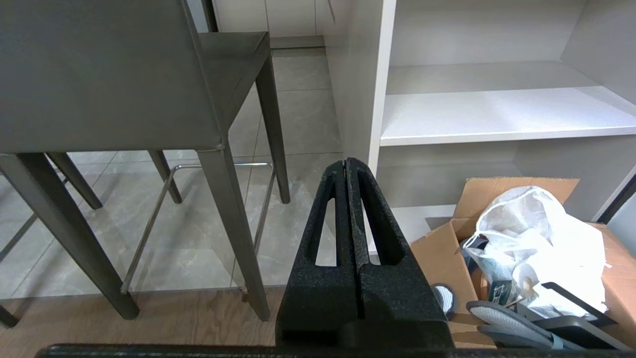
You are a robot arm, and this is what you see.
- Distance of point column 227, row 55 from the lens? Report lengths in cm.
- 61.0 centimeters.
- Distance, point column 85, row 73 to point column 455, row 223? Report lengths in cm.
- 72.7 centimeters.
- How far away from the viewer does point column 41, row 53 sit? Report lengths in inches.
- 14.5 inches.
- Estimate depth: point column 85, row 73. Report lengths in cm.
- 38.2 centimeters.
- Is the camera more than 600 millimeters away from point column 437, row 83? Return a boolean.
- True
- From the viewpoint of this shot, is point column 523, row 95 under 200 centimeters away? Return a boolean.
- True
